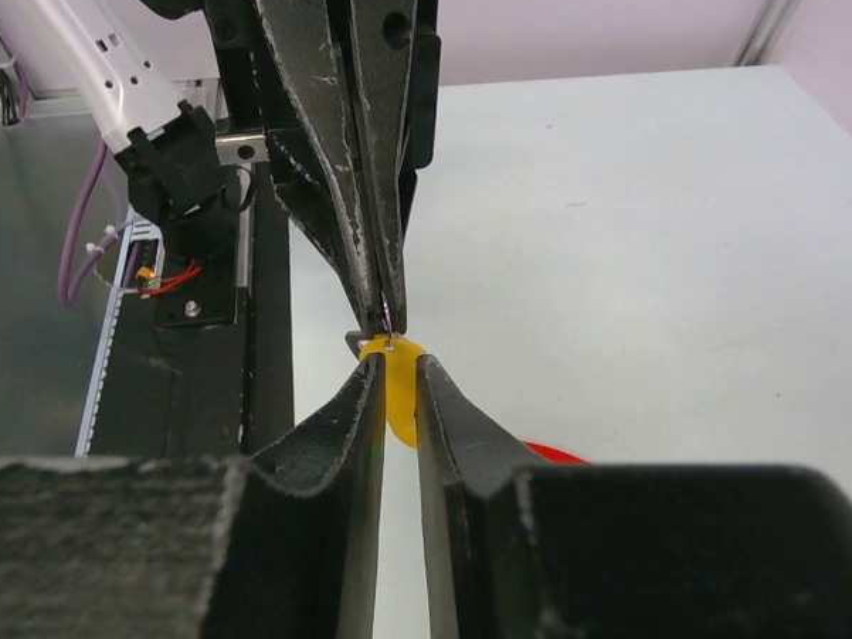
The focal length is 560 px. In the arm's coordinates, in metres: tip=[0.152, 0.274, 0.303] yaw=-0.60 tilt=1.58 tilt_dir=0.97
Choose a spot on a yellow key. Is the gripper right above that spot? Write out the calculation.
Yellow key: at (400, 352)
Spot straight below the gripper: (400, 375)
Gap right in the image ~ 0.000 m
Gap up in the image ~ 0.006 m
Image right, in the arm's axes = (cos(yaw), sin(yaw)) = (cos(-0.60), sin(-0.60)) = (0.825, -0.565)
Image up, in the arm's axes = (-sin(yaw), cos(yaw)) = (0.565, 0.825)
Move = gap right * image right + gap up * image up = 0.000 * (0.825, -0.565) + 0.006 * (0.565, 0.825) = (0.003, 0.005) m
Target = tip + move = (0.152, 0.274) + (0.003, 0.005) = (0.155, 0.279) m
Length of the move = sqrt(0.003**2 + 0.005**2) = 0.006 m
Lined up (within 0.02 m)? 0.006 < 0.02, so yes
